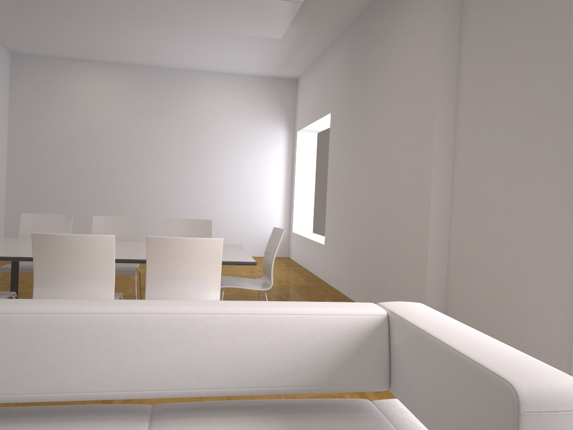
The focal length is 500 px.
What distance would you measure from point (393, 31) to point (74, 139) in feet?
20.8

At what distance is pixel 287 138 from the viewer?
9734mm

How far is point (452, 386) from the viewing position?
1230 millimetres

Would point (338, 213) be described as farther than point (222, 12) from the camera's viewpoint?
Yes

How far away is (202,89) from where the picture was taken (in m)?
9.40

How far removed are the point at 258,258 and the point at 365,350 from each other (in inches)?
308

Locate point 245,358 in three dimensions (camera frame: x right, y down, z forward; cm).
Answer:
(-13, 47, 151)

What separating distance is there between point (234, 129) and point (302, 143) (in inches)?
52.7

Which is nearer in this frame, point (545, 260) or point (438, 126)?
point (545, 260)

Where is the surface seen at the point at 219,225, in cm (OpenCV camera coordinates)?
(-130, 40, 953)

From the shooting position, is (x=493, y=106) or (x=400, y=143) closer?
(x=493, y=106)

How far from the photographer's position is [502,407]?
1.04 metres

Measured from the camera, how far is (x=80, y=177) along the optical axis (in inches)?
355

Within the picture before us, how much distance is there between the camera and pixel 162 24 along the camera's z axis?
20.8 feet

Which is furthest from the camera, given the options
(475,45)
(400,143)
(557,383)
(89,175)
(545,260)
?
(89,175)

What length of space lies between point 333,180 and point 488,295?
3.63 m

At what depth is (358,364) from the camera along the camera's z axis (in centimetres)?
158

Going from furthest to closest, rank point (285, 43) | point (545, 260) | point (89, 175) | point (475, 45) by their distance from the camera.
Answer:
point (89, 175) → point (285, 43) → point (475, 45) → point (545, 260)

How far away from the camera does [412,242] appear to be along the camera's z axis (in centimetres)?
442

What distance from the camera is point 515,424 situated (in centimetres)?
100

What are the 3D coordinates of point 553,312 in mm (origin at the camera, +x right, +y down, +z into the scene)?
(1582, 640, 2938)

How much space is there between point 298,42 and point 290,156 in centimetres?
278

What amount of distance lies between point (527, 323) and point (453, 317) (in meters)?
0.91
